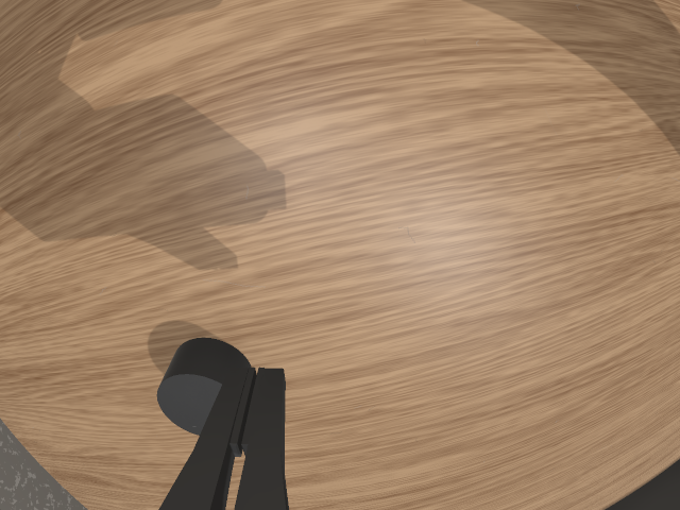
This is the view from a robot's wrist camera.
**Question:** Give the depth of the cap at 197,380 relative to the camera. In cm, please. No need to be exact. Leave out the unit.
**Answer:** 13

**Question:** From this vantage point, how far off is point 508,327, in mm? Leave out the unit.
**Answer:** 170

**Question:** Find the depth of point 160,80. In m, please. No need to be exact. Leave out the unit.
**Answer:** 0.11

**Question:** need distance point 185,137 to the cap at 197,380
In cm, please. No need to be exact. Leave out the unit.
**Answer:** 10

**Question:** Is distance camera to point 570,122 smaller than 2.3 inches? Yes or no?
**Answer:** No

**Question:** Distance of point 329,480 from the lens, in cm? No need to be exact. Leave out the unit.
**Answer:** 21

